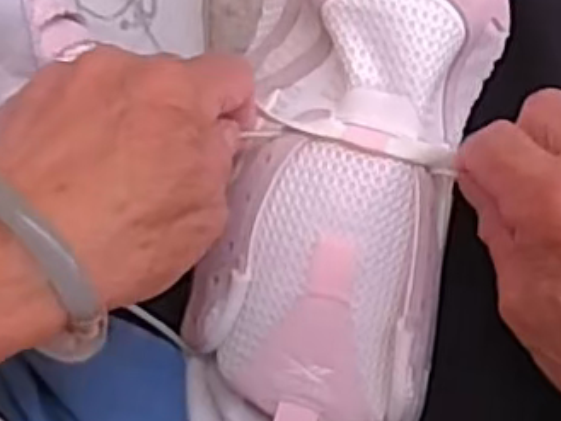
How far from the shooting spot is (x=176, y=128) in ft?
0.962

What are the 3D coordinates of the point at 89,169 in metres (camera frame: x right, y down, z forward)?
(-0.054, -0.012, 0.280)

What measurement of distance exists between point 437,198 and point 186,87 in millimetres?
115

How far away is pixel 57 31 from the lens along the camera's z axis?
24.16 inches

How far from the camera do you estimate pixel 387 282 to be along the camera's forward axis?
357mm

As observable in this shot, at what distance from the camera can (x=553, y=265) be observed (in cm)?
29.4

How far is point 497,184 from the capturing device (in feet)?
1.031

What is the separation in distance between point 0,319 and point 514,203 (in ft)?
0.509

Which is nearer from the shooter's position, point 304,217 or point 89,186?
point 89,186

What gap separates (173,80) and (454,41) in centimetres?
11.4

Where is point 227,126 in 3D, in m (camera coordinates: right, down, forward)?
(-0.018, -0.029, 0.343)

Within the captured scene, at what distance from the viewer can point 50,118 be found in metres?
0.290

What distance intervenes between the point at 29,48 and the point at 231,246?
0.323 feet

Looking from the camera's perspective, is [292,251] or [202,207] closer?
[202,207]

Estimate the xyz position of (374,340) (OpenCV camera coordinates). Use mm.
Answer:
(34, 47, 358)

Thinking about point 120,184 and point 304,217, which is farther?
point 304,217

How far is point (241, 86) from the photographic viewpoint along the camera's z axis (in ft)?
1.090

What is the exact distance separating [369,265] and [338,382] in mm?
44

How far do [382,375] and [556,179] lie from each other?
10.8cm

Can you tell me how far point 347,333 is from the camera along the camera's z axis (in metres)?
0.355

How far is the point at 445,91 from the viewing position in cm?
37.4
